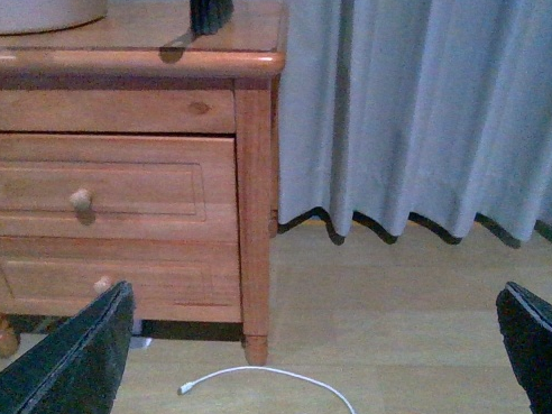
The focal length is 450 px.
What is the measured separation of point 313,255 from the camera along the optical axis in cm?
95.1

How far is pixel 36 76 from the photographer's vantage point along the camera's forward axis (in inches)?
18.32

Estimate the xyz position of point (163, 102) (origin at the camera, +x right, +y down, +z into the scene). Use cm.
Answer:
(-12.1, -11.2, 47.6)

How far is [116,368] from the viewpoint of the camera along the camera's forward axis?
9.3 cm

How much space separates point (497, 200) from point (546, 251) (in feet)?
0.520

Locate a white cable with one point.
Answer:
(285, 373)

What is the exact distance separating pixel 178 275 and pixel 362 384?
0.346 metres

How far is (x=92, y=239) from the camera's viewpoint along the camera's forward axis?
0.569 metres

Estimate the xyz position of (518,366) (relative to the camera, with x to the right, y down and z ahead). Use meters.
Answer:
(0.051, 0.033, 0.093)

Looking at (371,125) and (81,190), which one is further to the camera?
(371,125)

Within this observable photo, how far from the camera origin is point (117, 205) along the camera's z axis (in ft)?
1.785

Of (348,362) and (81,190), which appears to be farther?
(348,362)

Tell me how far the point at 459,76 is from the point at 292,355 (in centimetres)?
58.3

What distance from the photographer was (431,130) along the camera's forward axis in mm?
877

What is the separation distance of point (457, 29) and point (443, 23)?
5.6 cm

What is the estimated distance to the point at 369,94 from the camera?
0.838m

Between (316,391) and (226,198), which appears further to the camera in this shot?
(316,391)

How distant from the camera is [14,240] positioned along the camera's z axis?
0.576 m
